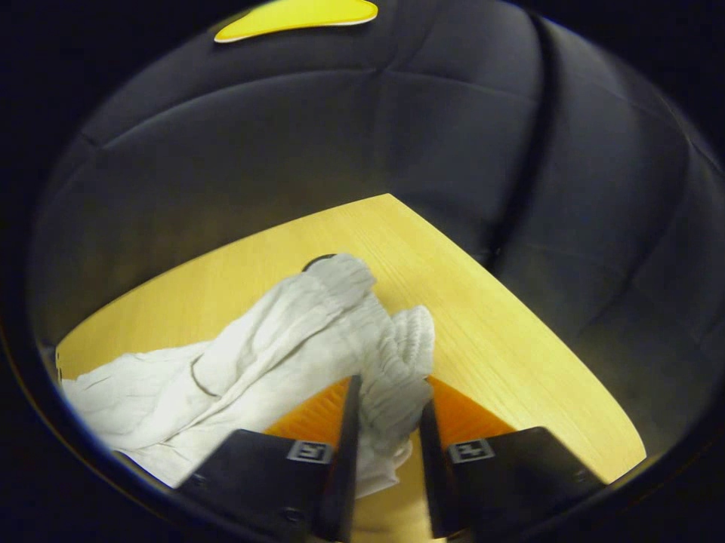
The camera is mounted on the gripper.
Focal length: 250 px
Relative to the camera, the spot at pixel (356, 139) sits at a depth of 24.9 centimeters.
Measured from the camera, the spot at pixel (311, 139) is 22.9 centimeters away.
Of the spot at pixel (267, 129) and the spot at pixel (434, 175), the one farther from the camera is the spot at pixel (434, 175).
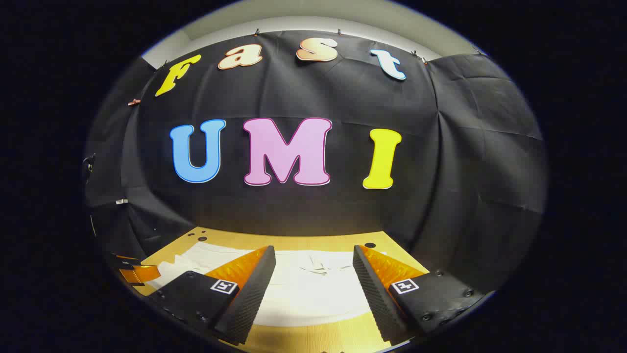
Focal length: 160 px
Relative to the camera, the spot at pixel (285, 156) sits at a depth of 58.3 centimeters.
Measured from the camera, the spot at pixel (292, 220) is 68.4 centimeters away.
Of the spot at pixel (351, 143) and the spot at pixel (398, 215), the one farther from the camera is the spot at pixel (398, 215).
